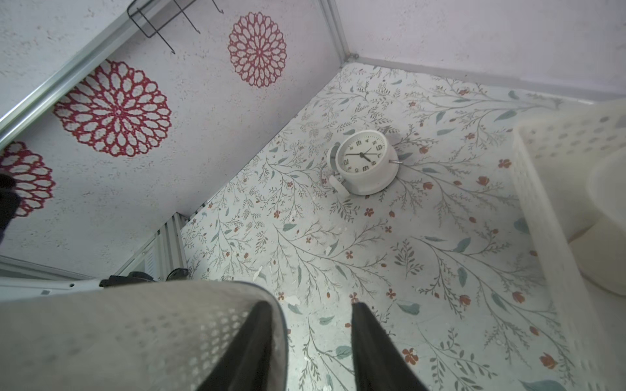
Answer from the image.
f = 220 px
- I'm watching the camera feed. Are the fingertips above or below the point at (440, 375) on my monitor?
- above
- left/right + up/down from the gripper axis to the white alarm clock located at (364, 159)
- right by 0.097 m, then down by 0.044 m
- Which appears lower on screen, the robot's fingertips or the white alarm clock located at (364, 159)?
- the robot's fingertips
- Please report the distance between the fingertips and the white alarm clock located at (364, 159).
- 0.345 m
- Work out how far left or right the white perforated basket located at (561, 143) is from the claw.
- right by 0.316 m
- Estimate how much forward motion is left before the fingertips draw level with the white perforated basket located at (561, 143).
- 0.212 m
